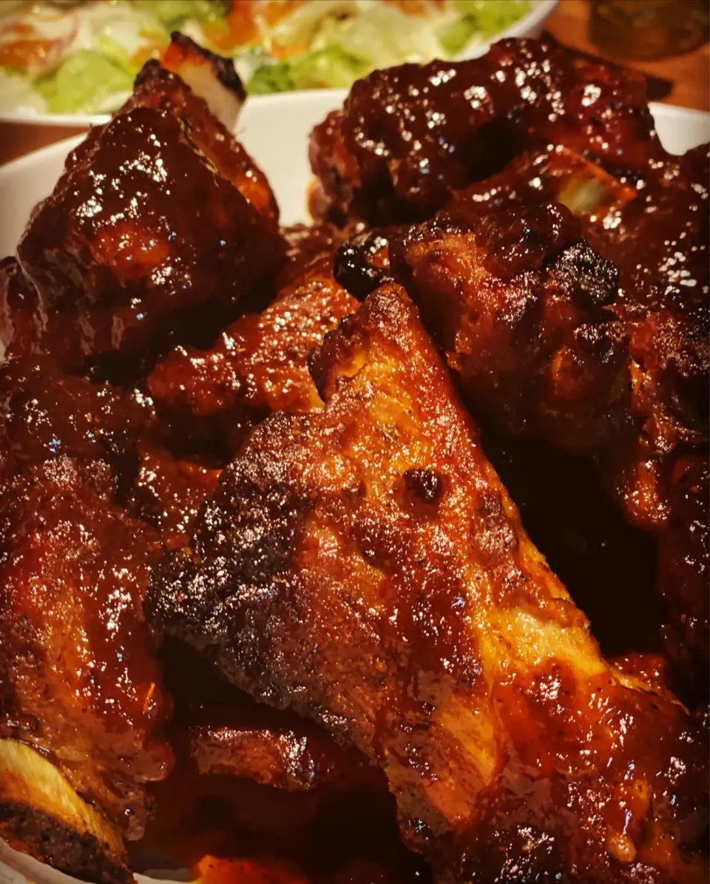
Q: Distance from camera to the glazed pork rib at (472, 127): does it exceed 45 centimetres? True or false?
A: false
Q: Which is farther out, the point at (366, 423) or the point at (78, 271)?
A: Farther: the point at (78, 271)
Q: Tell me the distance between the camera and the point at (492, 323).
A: Around 24.6 centimetres.
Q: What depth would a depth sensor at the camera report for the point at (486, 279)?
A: 24.8 centimetres or so.
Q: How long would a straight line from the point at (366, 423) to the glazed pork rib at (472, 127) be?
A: 10.9 centimetres
